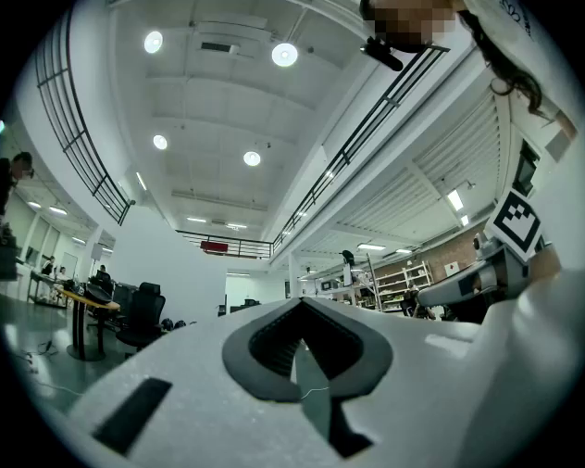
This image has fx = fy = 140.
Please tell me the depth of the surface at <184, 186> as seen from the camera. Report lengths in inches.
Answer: About 222 in
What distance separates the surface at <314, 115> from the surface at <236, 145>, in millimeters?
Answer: About 2870 mm
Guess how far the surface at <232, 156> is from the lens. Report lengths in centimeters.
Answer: About 473 cm
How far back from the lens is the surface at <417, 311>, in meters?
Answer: About 1.61 m
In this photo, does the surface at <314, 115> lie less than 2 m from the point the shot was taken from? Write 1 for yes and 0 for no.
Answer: 0
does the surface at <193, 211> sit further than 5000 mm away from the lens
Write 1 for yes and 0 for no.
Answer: 1
